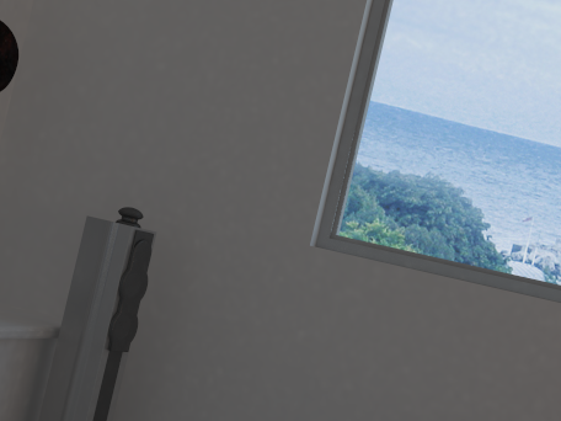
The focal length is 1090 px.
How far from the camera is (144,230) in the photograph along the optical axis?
4247 mm

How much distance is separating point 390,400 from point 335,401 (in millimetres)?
222

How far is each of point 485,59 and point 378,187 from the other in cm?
68

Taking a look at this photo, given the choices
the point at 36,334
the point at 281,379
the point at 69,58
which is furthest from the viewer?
the point at 69,58

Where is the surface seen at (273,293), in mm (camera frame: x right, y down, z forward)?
(-29, 342, 4495)

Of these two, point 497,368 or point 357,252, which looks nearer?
point 497,368

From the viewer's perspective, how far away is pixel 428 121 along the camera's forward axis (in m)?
4.54

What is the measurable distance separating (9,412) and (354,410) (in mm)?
1365

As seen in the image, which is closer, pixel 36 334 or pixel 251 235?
pixel 36 334

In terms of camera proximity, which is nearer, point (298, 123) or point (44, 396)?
point (44, 396)

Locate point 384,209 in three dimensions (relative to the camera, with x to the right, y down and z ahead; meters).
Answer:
(0.43, 0.00, 4.55)

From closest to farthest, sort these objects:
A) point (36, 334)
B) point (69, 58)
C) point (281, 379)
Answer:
point (36, 334) → point (281, 379) → point (69, 58)

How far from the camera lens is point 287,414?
4.43 metres

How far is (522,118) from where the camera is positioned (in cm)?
445

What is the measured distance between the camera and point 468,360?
14.1 feet

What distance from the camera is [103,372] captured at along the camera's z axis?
165 inches

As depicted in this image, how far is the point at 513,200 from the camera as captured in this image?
4.43 metres

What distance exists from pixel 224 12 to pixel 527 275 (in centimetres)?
166

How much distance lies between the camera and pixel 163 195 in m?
4.66

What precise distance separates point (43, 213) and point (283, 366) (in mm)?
1272

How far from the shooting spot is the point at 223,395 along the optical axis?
4.50m

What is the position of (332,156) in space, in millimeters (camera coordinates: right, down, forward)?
(214, -221, 4533)

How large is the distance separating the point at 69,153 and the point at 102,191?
238 millimetres
